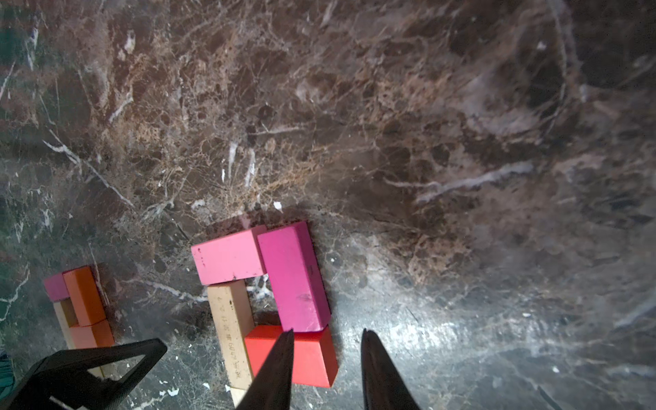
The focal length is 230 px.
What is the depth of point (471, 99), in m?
0.10
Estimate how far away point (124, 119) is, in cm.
20.2
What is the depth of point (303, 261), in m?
0.13
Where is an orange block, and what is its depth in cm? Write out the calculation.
Position in the image: (83, 301)
Opposite edges: (75, 269), (93, 324)
Span in pixels = √((93 − 75)² + (324 − 269)²) = 58 px
True span ≈ 6.2 cm
Depth = focal length × true span ÷ span in pixels = 230 × 6.2 ÷ 58 = 24.6 cm
